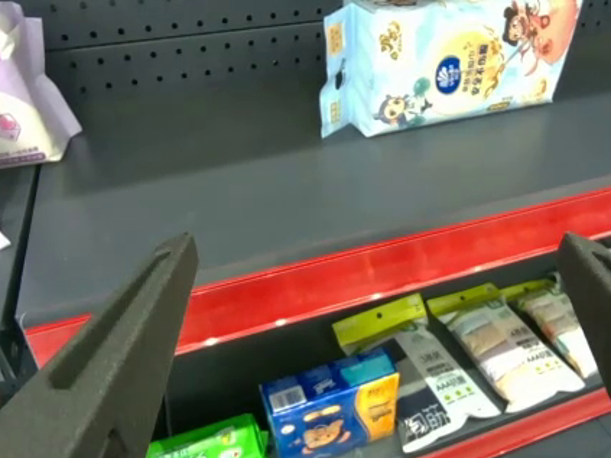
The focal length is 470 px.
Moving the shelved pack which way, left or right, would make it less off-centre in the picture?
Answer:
left
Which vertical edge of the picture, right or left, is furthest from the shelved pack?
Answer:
left
